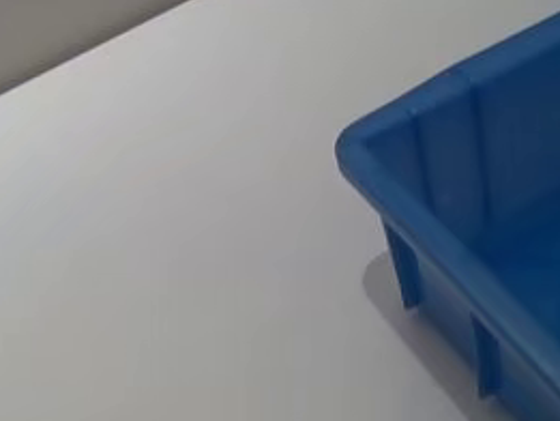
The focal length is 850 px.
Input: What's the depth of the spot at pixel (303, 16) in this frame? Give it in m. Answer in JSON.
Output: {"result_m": 0.461}
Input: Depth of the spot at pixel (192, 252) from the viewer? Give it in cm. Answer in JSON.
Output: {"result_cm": 35.2}
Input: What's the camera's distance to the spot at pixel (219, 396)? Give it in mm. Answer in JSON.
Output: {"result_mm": 300}
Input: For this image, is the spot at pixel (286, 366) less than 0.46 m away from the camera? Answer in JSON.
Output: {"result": true}
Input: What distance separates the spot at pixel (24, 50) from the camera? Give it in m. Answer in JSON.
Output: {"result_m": 0.493}
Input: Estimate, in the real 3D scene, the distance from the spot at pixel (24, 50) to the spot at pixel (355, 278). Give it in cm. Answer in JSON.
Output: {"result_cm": 27.3}
